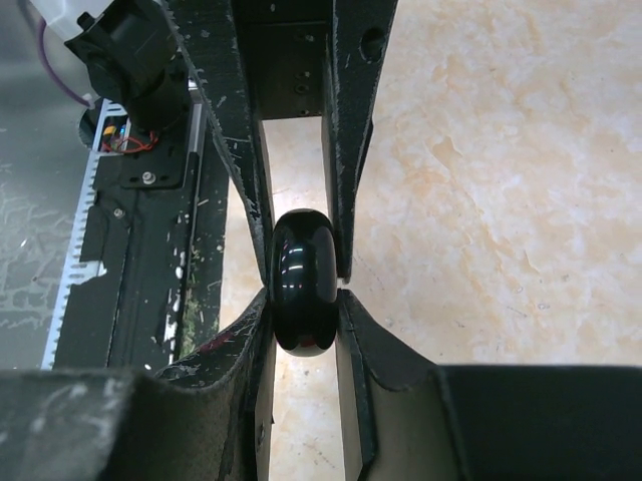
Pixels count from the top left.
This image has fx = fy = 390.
(1) Checking: how far is the spot at pixel [28, 98] from my camera right now in cm? No need to be exact. Return JSON.
Solution: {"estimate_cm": 50}
(2) Roughly how far is the spot at pixel [361, 387] from the spot at pixel [28, 98] in the actual scene in cm? No need to be exact. Return JSON.
Solution: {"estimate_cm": 60}
(3) How much farther from the viewer is the spot at pixel [92, 36] than the spot at pixel [361, 387] in cm? No need to be exact. Return JSON.
Solution: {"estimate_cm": 24}
(4) How far is the spot at pixel [37, 311] from me, looking through this camera in cm? No need to be exact. Return JSON.
Solution: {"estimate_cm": 39}
(5) At what distance from the camera does the spot at pixel [287, 424] appear in cm? No need to be exact. Return JSON.
Solution: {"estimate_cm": 35}
